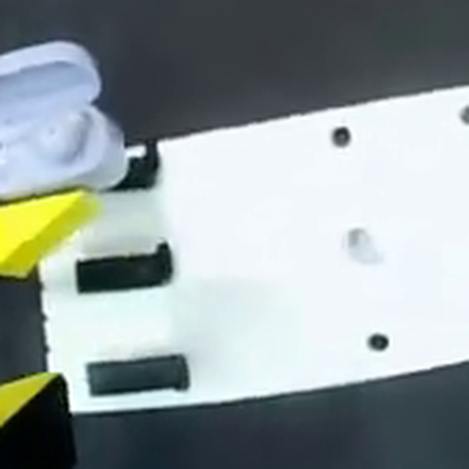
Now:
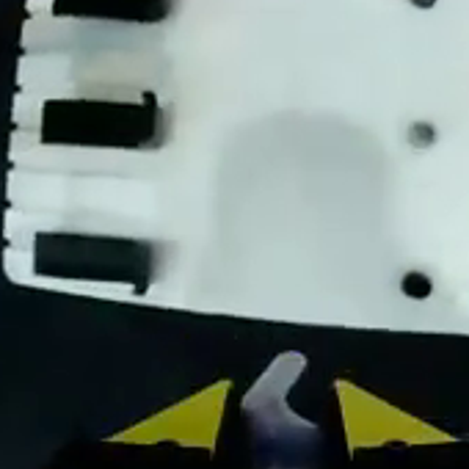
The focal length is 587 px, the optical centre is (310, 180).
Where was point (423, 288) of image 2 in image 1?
[383, 343]
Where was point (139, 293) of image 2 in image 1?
[182, 395]
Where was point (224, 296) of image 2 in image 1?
[243, 384]
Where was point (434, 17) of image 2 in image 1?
[351, 152]
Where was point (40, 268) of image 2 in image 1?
[95, 392]
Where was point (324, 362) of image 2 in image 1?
[324, 415]
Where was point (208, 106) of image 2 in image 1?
[201, 246]
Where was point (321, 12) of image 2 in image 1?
[270, 164]
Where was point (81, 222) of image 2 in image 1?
[118, 349]
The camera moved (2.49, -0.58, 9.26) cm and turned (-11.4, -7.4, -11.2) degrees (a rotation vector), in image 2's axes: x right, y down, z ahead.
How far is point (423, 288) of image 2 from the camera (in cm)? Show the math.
Match in image 1: (383, 343)
Lens distortion: too large to triangulate
Depth ≈ 22.6 cm
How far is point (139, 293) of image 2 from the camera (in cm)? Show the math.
Match in image 1: (182, 395)
Lens distortion: too large to triangulate
Depth ≈ 24.1 cm
